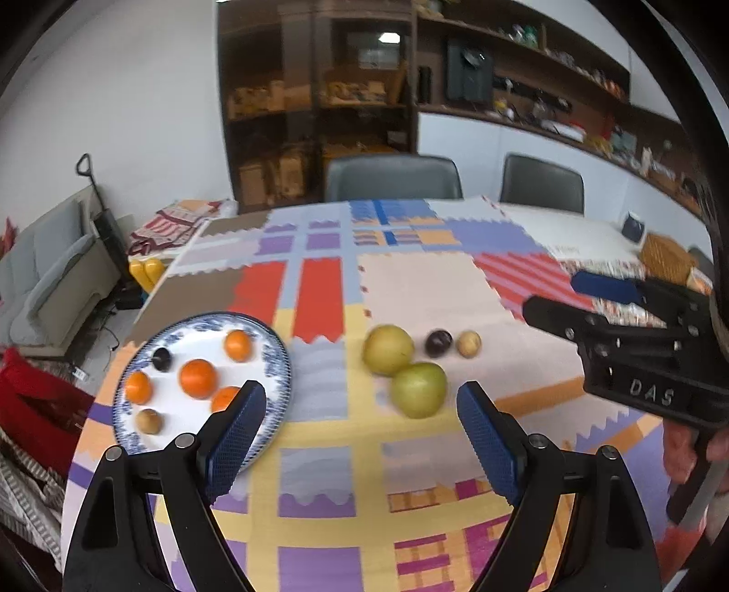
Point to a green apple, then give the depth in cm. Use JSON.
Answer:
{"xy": [418, 390], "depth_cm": 21.0}

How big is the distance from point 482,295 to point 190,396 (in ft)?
1.249

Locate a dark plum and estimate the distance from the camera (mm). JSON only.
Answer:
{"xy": [161, 359], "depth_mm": 251}

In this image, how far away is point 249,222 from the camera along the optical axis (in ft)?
1.861

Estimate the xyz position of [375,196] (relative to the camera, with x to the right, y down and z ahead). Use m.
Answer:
(0.036, -0.288, 0.667)

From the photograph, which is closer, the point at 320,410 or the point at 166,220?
the point at 320,410

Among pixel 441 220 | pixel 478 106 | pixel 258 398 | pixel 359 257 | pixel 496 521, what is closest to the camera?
pixel 258 398

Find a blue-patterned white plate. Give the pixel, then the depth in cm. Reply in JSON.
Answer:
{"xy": [278, 360], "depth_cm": 26.8}

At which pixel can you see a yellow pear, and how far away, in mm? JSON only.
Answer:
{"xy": [387, 349], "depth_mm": 244}

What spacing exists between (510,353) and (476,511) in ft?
0.590

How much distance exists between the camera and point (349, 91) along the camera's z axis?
1.059m

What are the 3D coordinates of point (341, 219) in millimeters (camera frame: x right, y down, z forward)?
(-39, -185, 552)

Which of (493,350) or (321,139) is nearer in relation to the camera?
(493,350)

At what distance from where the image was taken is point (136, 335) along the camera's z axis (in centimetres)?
30.2

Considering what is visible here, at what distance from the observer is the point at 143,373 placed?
0.755ft

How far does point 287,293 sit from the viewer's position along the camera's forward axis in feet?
1.208

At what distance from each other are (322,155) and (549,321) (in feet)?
3.977

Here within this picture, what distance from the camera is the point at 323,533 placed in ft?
0.514

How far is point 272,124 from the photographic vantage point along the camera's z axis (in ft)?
3.410

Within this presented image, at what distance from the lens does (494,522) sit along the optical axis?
0.503 ft

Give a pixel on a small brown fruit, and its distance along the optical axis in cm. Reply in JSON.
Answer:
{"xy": [148, 421], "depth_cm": 19.1}

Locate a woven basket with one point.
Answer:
(667, 257)

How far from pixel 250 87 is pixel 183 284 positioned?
115.8 centimetres
